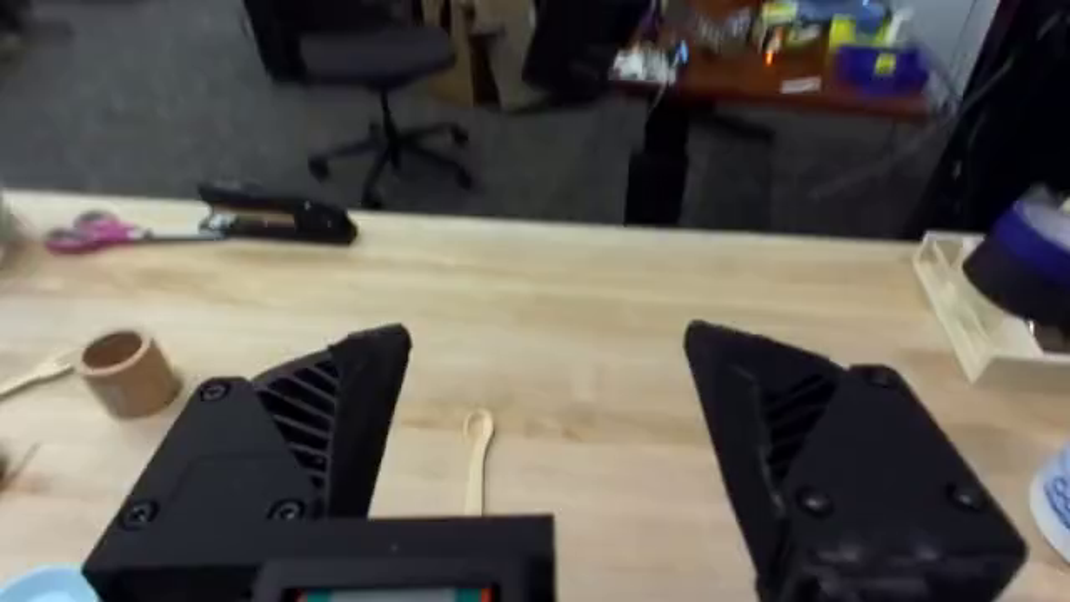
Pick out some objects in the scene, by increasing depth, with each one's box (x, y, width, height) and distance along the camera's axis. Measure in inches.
1. brown wooden cup: [75, 329, 106, 89], 19.3 in
2. wooden spoon: [463, 410, 32, 105], 20.2 in
3. cream plastic tray: [913, 232, 157, 159], 21.3 in
4. black stapler: [197, 182, 161, 64], 27.6 in
5. pink scissors: [43, 211, 181, 43], 28.1 in
6. blue plastic bin: [834, 45, 96, 49], 50.8 in
7. brown desk: [625, 0, 305, 226], 60.9 in
8. black office chair: [301, 25, 172, 184], 80.8 in

